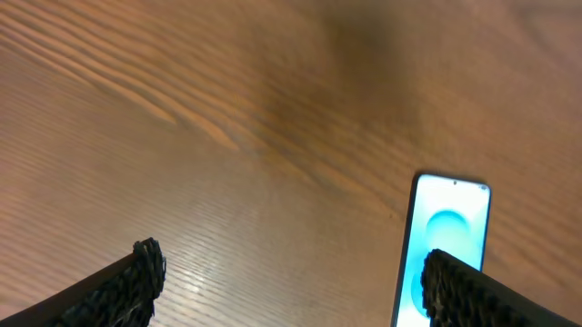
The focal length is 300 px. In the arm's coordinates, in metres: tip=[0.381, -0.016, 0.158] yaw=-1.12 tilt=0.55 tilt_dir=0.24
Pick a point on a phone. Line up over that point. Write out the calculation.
Phone: at (449, 204)
Going straight down, the gripper lands at: (267, 217)
Offset right in the picture ≈ 0.169 m
Offset up in the picture ≈ 0.012 m
Picture right, in the arm's axes = (cos(yaw), sin(yaw)) = (cos(-1.12), sin(-1.12)) = (0.436, -0.900)
Picture up, in the arm's axes = (-sin(yaw), cos(yaw)) = (0.900, 0.436)
Move = offset right × picture right + offset up × picture up = 0.169 × (0.436, -0.900) + 0.012 × (0.900, 0.436) = (0.084, -0.147) m
Goal = tip + move = (0.381, -0.016) + (0.084, -0.147) = (0.465, -0.163) m
Distance to move = √(0.084² + (-0.147)²) = 0.169 m
Lined up to begin with (within 0.02 m)? 0.169 ≥ 0.02, so no
